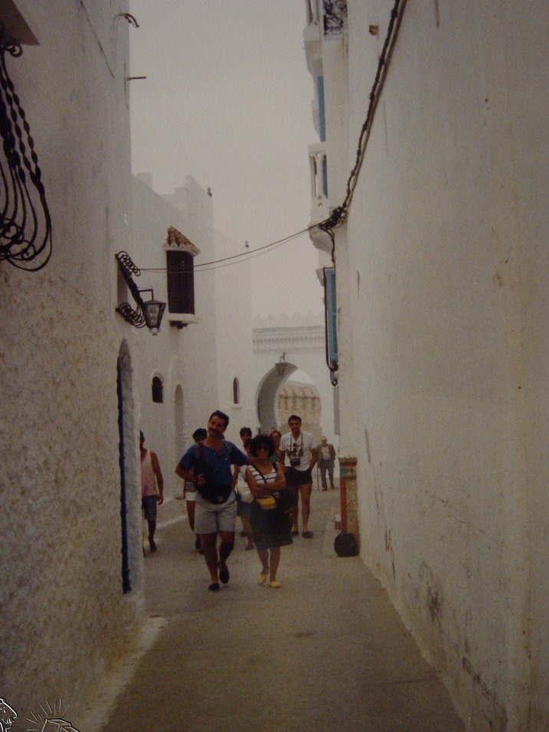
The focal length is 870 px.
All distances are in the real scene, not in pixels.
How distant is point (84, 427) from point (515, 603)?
2767 millimetres

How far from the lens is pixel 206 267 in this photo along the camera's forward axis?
23.1 metres

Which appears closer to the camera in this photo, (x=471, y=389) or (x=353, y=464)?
(x=471, y=389)

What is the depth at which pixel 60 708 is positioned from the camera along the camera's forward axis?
414 centimetres

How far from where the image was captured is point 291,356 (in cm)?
3055

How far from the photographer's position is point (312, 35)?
1585 cm

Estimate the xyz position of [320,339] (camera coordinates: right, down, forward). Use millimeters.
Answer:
(1582, -903, 30117)

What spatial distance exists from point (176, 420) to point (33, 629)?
16.2 m

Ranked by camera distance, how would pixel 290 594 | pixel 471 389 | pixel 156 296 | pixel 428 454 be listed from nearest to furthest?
pixel 471 389, pixel 428 454, pixel 290 594, pixel 156 296

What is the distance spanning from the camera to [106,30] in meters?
6.58

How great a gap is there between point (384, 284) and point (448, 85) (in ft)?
10.0

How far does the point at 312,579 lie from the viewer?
8759 mm

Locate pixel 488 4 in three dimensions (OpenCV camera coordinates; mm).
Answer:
(819, -1385, 3345)

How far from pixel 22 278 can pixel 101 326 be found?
2.08 meters

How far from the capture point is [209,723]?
14.9ft

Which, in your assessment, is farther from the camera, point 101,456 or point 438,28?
point 101,456

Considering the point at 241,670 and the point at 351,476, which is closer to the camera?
the point at 241,670

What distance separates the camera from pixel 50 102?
4.43 metres

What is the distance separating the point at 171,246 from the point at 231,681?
14.6 meters

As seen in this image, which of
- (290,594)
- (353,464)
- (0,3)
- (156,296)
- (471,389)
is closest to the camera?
(0,3)

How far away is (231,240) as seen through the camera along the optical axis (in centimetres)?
2615

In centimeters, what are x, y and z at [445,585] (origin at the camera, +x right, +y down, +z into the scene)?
(92, 118, 467)

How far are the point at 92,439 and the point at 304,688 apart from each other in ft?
6.39
